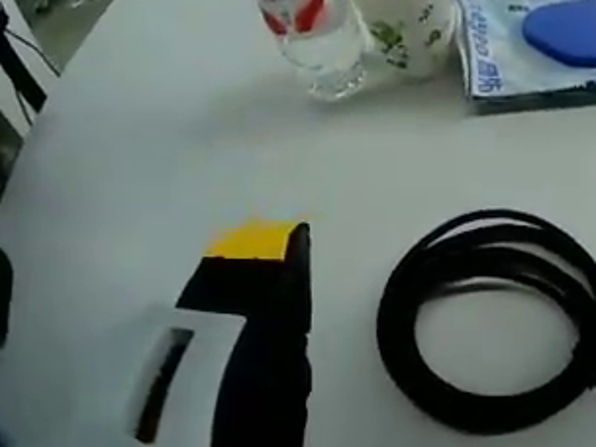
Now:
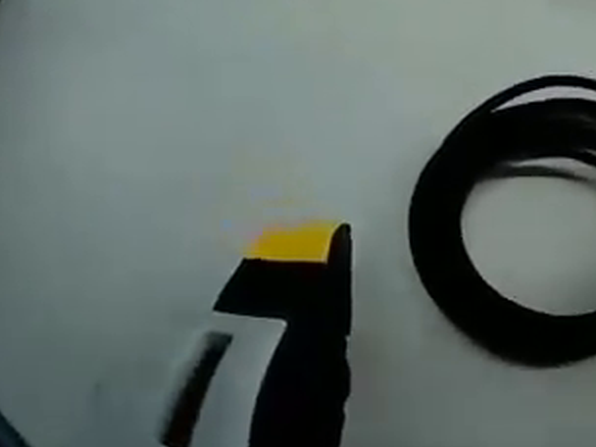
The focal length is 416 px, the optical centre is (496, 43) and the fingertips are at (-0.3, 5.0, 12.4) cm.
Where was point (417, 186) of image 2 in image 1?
[377, 312]
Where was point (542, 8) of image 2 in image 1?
[466, 144]
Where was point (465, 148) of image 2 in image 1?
[409, 277]
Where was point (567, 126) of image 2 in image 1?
[493, 251]
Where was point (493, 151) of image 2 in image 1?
[432, 277]
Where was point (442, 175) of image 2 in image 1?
[394, 303]
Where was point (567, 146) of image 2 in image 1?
[495, 265]
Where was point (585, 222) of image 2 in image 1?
[520, 322]
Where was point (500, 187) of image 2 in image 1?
[444, 304]
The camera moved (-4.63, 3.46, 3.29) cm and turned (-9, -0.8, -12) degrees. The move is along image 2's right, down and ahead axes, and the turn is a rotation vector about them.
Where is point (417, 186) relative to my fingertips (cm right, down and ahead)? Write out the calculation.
Match in image 1: (377, 312)
Lens distortion: too large to triangulate
Depth ~ 14.4 cm
Right of the camera ~ -2.9 cm
Down from the camera ~ 5.2 cm
From the fingertips = (right, down, depth) - fingertips = (-2.9, 5.2, 14.4) - (-0.3, 5.0, 12.4) = (-2.6, 0.2, 2.0) cm
Is that point where the fingertips would close? no
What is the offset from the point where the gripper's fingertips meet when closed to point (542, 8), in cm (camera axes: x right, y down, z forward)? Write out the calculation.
Match in image 1: (466, 144)
Lens distortion: small
Corrected for the turn = (466, 144) rotated by (9, 0.8, 12) degrees = (459, 70)
Parallax in x = 459 - 542 = -83 px
Pixels from centre = 459 - 496 = -37 px
Depth = (focal length * move right - pixels from centre * move ahead) / parallax = (416 * (-4.63) - (-37) * 3.29) / (-83) = (-1926.08 - (-121.73)) / (-83) = -1804.35 / (-83) = 21.7 cm
Right of the camera = (x - centre x) * depth / focal length = (542 - 496) * 21.7 / 416 = 2.4 cm
Down from the camera = (y - centre y) * depth / focal length = (8 - 43) * 21.7 / 416 = -1.8 cm
From the fingertips = (right, down, depth) - fingertips = (2.4, -1.8, 21.7) - (-0.3, 5.0, 12.4) = (2.7, -6.8, 9.3) cm
Is that point where the fingertips would close? no
